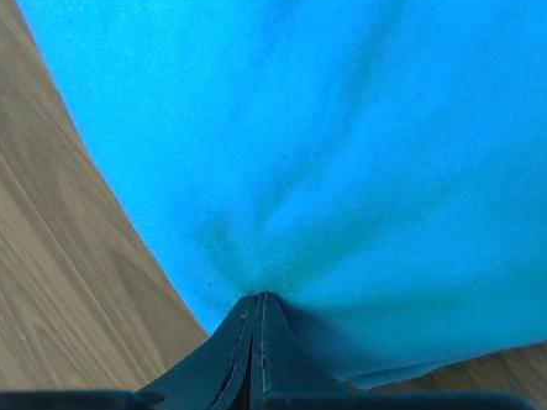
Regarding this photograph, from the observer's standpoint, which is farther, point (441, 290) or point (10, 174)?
point (10, 174)

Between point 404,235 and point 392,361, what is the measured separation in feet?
0.127

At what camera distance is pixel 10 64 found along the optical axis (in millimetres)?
189

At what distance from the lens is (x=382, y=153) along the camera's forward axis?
121mm

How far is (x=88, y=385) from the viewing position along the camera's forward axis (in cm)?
20.4

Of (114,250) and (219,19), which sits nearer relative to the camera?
(219,19)

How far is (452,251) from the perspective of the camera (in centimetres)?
11.9

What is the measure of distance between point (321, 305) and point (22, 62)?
0.471 ft

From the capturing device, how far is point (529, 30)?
0.101 metres

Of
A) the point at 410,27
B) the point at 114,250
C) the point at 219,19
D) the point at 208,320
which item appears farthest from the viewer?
the point at 114,250

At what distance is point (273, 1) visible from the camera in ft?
0.402

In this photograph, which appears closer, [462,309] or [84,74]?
[462,309]

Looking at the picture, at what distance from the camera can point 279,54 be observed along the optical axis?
12.6cm

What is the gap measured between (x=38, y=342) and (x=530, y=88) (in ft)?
0.696

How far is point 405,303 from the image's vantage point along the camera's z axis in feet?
0.418

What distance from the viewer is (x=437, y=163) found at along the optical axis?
115 mm

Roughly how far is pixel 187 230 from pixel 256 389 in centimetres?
8.1

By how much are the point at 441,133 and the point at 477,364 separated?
0.208 ft

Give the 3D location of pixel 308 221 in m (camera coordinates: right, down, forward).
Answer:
(0.009, 0.005, 0.132)

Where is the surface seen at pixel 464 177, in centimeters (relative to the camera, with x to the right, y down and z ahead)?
(4.4, -0.6, 11.4)

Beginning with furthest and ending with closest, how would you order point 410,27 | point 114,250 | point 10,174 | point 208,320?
point 10,174 → point 114,250 → point 208,320 → point 410,27

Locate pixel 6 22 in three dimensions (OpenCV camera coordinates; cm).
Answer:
(-9.9, -6.8, 18.6)

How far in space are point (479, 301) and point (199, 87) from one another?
94 millimetres
